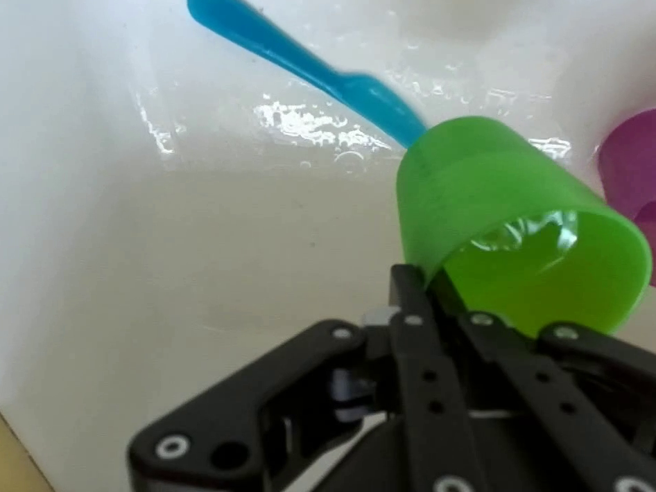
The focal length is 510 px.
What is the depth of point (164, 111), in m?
0.325
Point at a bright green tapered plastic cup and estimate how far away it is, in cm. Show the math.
Pixel: (539, 251)
Endpoints: (404, 156), (621, 322)
Size in pixels = √((621 - 404)² + (322 - 156)²) = 273 px
Real size ≈ 9.8 cm
Depth = focal length · real size / size in pixels = 510 · 9.8 / 273 = 18.3 cm
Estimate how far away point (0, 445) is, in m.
0.291
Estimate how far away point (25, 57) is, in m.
0.252
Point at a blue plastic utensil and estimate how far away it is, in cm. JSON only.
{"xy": [261, 33], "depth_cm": 28.3}
